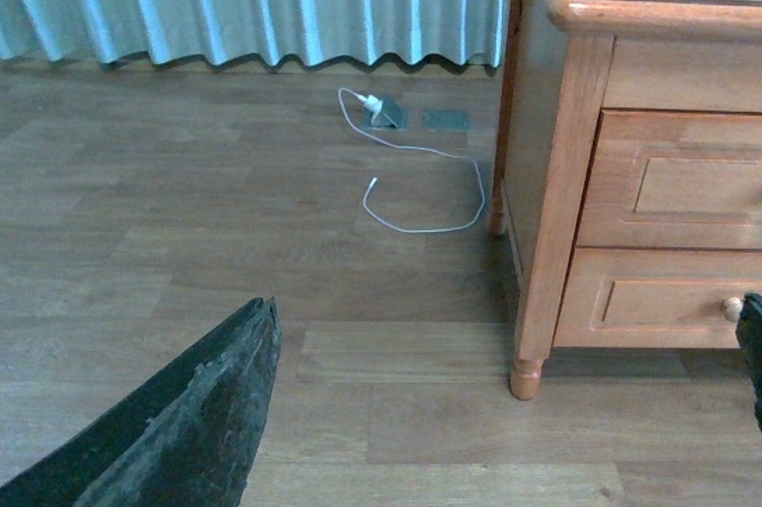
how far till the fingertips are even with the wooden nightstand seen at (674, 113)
Roughly 0.377m.

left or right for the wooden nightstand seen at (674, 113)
Right.

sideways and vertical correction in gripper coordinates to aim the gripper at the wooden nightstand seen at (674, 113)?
Right by 0.188m, then down by 0.098m.

